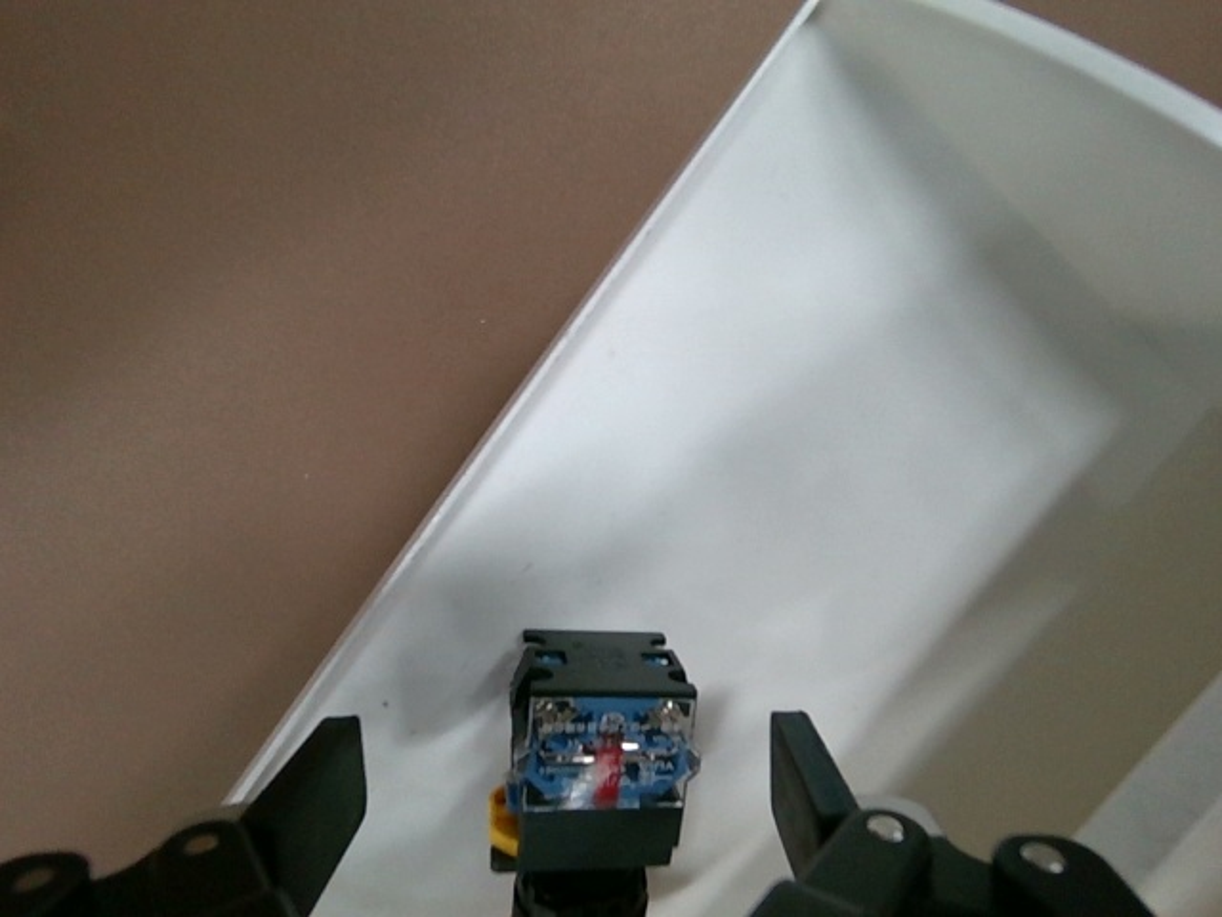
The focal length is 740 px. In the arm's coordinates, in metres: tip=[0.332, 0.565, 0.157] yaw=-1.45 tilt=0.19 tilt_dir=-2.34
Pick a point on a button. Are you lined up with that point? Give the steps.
Button: at (600, 736)
Going straight down, the gripper lands at: (566, 730)
Error right in the image ≈ 0.006 m
Error up in the image ≈ 0.009 m
Image right, in the arm's axes = (cos(yaw), sin(yaw)) = (cos(-1.45), sin(-1.45)) = (0.121, -0.993)
Image up, in the arm's axes = (-sin(yaw), cos(yaw)) = (0.993, 0.121)
Move = error right × image right + error up × image up = 0.006 × (0.121, -0.993) + 0.009 × (0.993, 0.121) = (0.010, -0.005) m
Goal = tip + move = (0.332, 0.565) + (0.010, -0.005) = (0.342, 0.560) m
Length of the move = √(0.010² + (-0.005)²) = 0.011 m
Lined up (within 0.02 m)? 0.011 < 0.02, so yes
